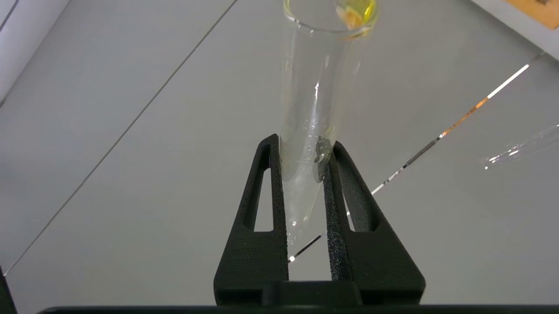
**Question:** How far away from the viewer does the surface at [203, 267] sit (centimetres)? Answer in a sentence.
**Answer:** Along the camera's viewing axis, the surface at [203, 267] is 49.9 cm out.

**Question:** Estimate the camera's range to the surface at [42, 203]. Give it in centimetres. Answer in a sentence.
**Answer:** The surface at [42, 203] appears at a camera distance of 60.7 cm.

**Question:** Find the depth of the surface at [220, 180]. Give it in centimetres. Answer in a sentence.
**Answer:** The distance from the camera to the surface at [220, 180] is 49.7 cm.

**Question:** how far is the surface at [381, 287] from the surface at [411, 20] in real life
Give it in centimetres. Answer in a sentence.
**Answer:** Measured point to point, the surface at [411, 20] and the surface at [381, 287] are 42.8 cm apart.

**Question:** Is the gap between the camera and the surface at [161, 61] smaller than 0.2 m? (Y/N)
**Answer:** N

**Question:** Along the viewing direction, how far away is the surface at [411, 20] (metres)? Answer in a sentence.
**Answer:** Measured from the camera, the surface at [411, 20] is 0.394 m away.

